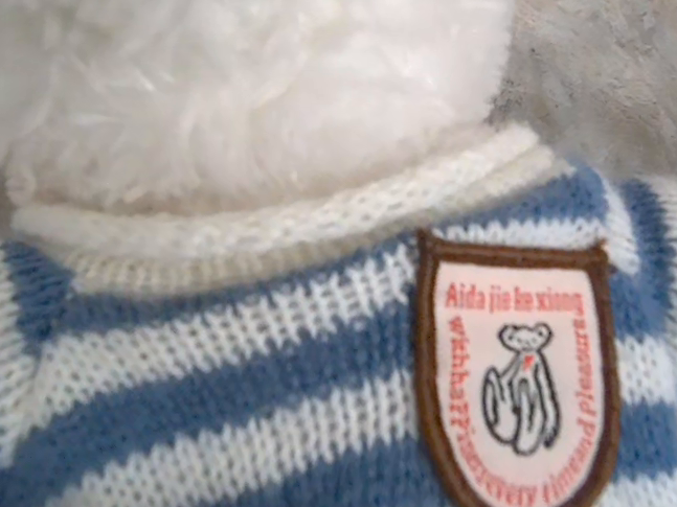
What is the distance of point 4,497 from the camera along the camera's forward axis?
99 millimetres

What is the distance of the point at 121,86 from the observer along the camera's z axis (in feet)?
0.32

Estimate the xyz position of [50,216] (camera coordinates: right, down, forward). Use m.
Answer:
(-0.041, -0.005, 0.103)

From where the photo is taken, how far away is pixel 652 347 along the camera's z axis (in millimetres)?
104

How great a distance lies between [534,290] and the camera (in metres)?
0.10

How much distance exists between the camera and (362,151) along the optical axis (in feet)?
0.33

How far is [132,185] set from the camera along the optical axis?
3.99 inches

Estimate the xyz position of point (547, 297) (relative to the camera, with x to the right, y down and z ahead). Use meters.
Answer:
(0.029, 0.006, 0.097)

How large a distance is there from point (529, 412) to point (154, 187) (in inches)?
2.34

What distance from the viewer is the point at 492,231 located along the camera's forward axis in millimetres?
98

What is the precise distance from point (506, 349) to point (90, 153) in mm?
64

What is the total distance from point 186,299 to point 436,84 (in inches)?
1.84

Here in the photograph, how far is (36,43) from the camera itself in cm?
9.8

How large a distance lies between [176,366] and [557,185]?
0.197 feet

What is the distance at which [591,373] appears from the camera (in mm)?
97

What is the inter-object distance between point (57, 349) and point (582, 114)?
199mm

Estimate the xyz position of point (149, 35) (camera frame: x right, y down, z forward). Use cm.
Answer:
(-2.5, -2.8, 9.4)
